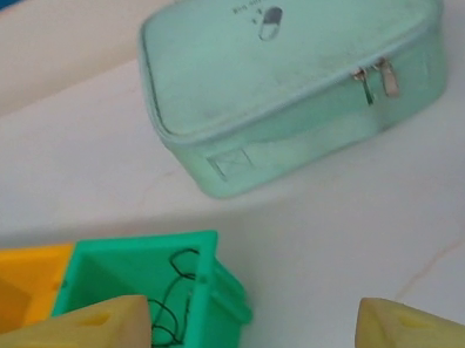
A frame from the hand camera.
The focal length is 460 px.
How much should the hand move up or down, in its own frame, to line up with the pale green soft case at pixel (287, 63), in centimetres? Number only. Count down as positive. +3.0
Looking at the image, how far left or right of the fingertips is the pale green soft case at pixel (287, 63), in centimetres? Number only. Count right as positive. +2.8
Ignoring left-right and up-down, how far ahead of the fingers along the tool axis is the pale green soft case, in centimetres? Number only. 29.7
